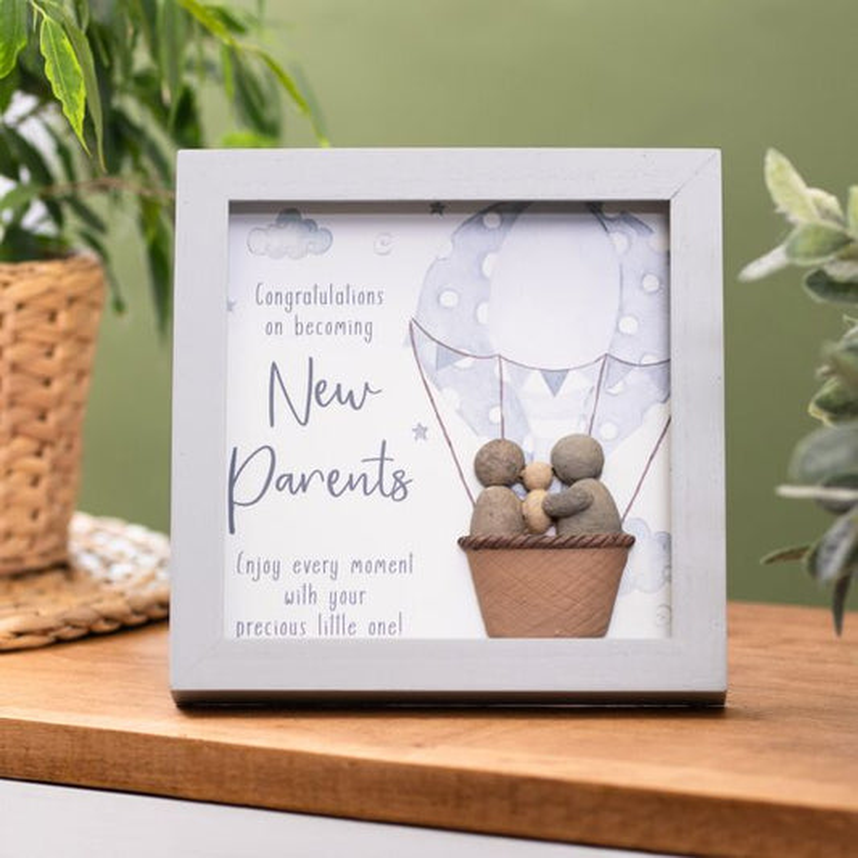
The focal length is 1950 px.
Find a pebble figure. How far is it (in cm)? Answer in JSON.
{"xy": [580, 490], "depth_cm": 58.6}
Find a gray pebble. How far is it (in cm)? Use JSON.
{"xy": [583, 509], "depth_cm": 58.5}
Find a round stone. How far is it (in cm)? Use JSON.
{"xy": [577, 457], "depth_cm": 58.9}
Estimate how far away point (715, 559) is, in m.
0.581
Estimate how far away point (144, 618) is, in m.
0.704
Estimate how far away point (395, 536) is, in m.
0.594
